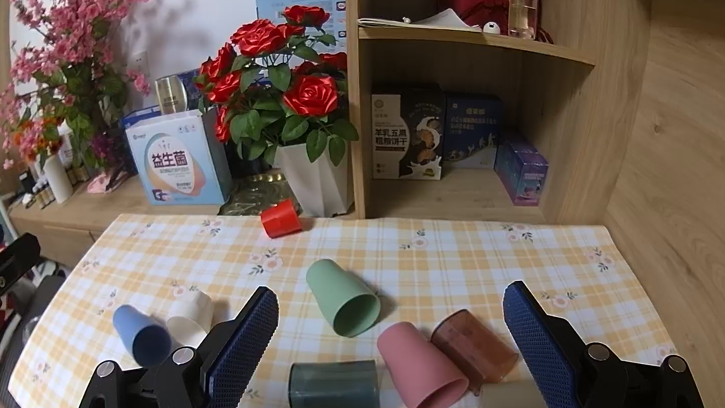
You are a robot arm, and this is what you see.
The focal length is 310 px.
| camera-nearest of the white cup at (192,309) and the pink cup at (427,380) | The pink cup. |
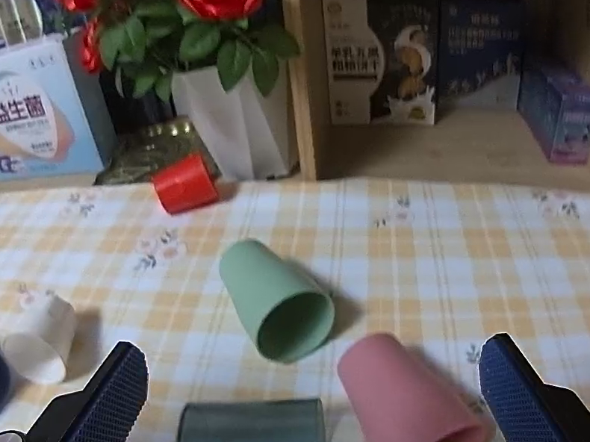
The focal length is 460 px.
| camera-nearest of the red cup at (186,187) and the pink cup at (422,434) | The pink cup. |
